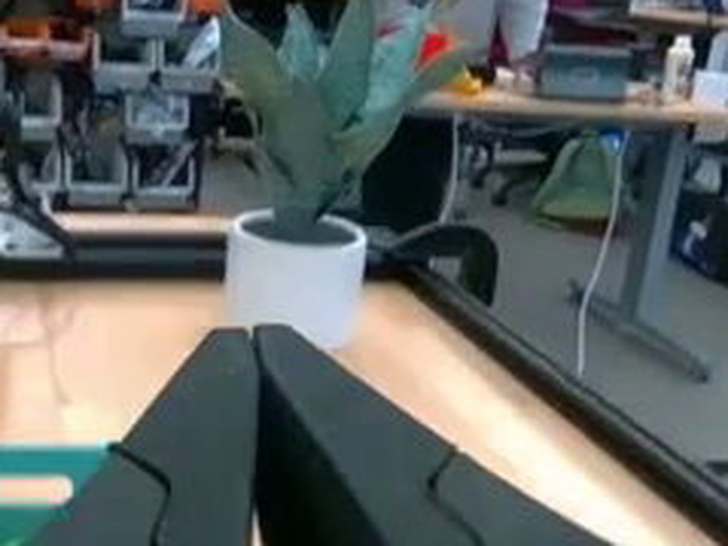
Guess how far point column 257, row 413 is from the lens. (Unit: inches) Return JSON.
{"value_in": 3.3}

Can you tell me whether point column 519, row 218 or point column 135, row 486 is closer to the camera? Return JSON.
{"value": "point column 135, row 486"}

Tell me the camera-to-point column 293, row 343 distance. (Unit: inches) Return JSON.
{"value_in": 3.9}

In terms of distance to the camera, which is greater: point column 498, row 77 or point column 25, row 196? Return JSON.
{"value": "point column 498, row 77"}

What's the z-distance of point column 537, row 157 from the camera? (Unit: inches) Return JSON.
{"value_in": 170.8}

